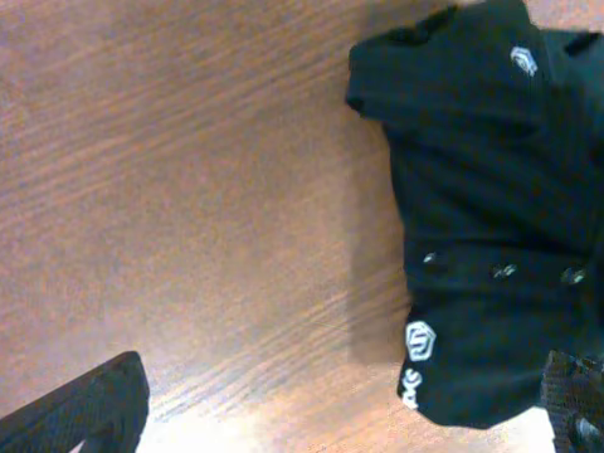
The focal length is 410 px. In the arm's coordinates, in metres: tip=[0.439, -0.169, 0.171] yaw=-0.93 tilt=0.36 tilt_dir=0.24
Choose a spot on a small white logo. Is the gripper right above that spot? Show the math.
Small white logo: at (420, 337)
Going straight down, the gripper lands at: (307, 245)
Gap right in the picture ≈ 0.067 m
Gap up in the picture ≈ -0.052 m
Picture right, in the arm's axes = (cos(yaw), sin(yaw)) = (cos(-0.93), sin(-0.93)) = (0.598, -0.802)
Picture up, in the arm's axes = (-sin(yaw), cos(yaw)) = (0.802, 0.598)
Move = gap right · picture right + gap up · picture up = 0.067 · (0.598, -0.802) + (-0.052) · (0.802, 0.598) = (-0.002, -0.085) m
New position = tip + move = (0.439, -0.169) + (-0.002, -0.085) = (0.437, -0.254) m
Length of the move = √((-0.002)² + (-0.085)²) = 0.085 m
Lined up (within 0.02 m)? 0.085 ≥ 0.02, so no
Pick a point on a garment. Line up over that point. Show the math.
Garment: at (530, 170)
Going straight down, the gripper lands at: (307, 245)
Gap right in the picture ≈ 0.128 m
Gap up in the picture ≈ 0.049 m
Picture right, in the arm's axes = (cos(yaw), sin(yaw)) = (cos(-0.93), sin(-0.93)) = (0.598, -0.802)
Picture up, in the arm's axes = (-sin(yaw), cos(yaw)) = (0.802, 0.598)
Move = gap right · picture right + gap up · picture up = 0.128 · (0.598, -0.802) + 0.049 · (0.802, 0.598) = (0.116, -0.073) m
New position = tip + move = (0.439, -0.169) + (0.116, -0.073) = (0.555, -0.242) m
Length of the move = √(0.116² + (-0.073)²) = 0.137 m
Lined up before the move (within 0.02 m)? 0.137 ≥ 0.02, so no
